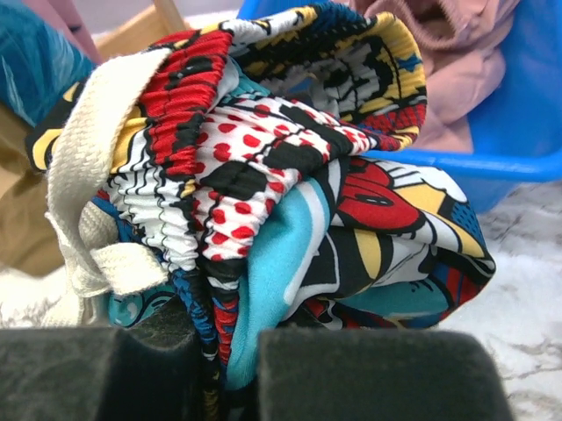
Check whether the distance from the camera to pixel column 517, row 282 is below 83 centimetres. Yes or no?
Yes.
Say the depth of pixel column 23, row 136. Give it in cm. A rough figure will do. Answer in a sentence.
In camera coordinates, pixel column 23, row 136 has a depth of 30 centimetres.
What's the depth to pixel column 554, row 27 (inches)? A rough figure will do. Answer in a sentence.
Pixel column 554, row 27 is at a depth of 13 inches.
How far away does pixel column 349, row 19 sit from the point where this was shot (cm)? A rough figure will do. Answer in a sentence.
Relative to the camera, pixel column 349, row 19 sits at a depth of 10 centimetres.
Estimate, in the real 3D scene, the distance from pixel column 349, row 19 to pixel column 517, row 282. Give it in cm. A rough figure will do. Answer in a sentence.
In the real scene, pixel column 349, row 19 and pixel column 517, row 282 are separated by 33 centimetres, point to point.
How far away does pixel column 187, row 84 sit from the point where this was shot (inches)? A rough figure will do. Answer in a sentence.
Looking through the camera, pixel column 187, row 84 is about 3 inches away.
